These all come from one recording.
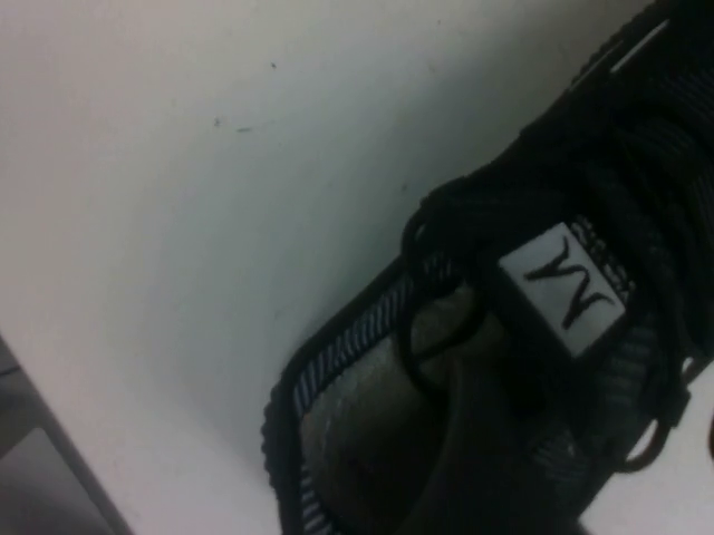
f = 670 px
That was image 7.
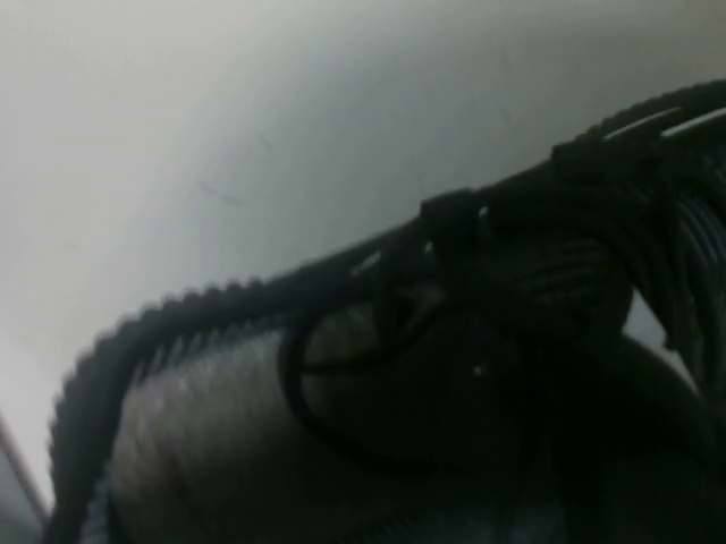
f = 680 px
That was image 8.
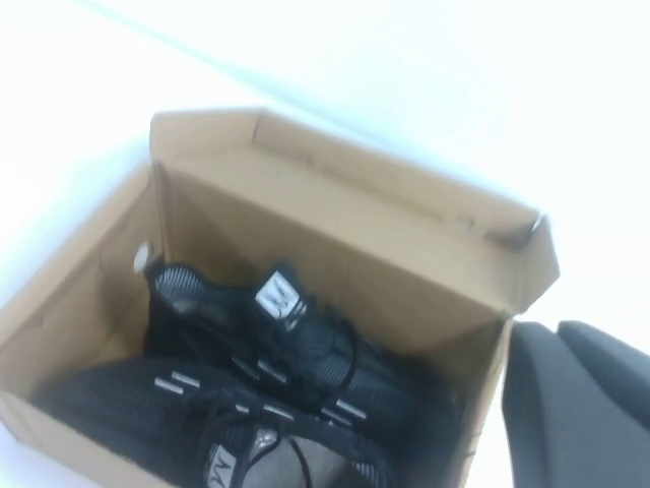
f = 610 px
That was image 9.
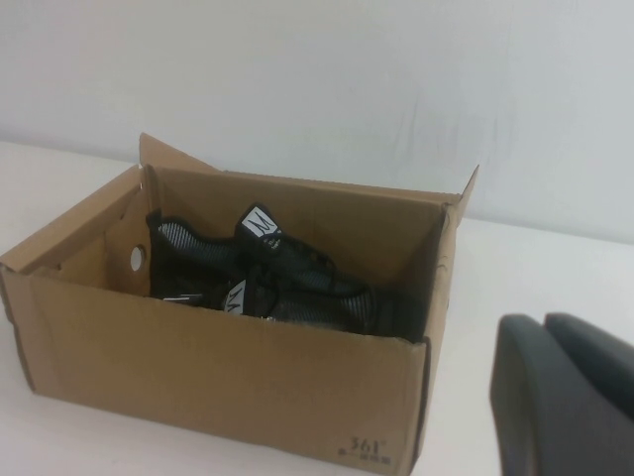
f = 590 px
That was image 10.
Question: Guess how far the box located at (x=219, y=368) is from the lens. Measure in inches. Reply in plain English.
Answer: Estimated at 17.0 inches.

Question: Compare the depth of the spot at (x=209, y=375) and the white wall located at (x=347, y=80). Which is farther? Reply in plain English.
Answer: The white wall located at (x=347, y=80) is the more distant one.

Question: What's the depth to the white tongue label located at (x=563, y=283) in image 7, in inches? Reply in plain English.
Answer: Close to 6.2 inches.

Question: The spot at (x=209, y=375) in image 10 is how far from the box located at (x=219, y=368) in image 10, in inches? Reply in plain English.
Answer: The distance is about 0.5 inches.

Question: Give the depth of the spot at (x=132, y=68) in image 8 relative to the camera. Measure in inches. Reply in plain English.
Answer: 11.3 inches.

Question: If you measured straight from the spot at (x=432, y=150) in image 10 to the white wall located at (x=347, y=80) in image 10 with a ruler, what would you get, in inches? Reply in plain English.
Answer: I get 5.7 inches.

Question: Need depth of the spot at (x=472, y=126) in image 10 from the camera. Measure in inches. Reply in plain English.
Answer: Around 29.6 inches.

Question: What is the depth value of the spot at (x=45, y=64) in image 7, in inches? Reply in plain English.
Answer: It's about 11.2 inches away.

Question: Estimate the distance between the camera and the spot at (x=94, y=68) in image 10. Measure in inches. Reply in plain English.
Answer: Maybe 35.9 inches.

